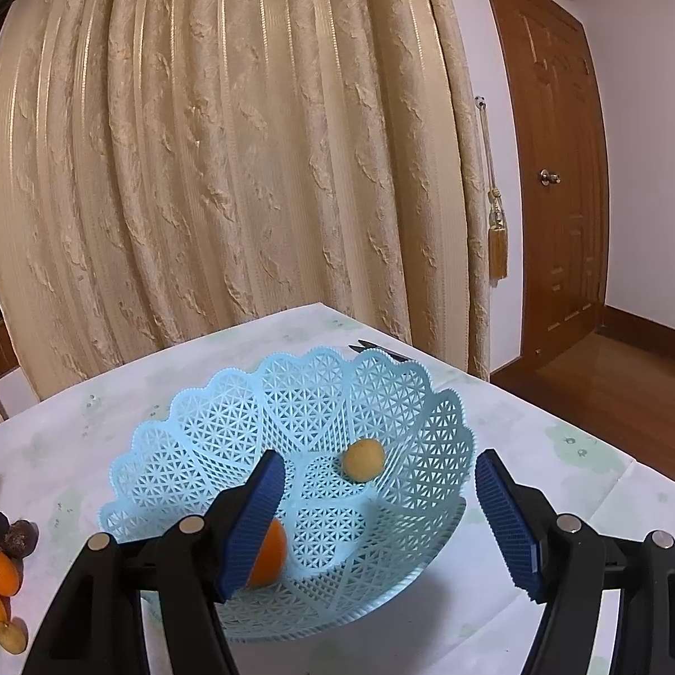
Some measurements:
Width of the small yellow fruit please. Give it in centimeters.

3.0 centimetres

i need the depth for the blue lattice basket
Give it in centimeters.

22.5 centimetres

Can you tell me whether the small yellow fruit or the wooden door is closer to the camera?

the small yellow fruit

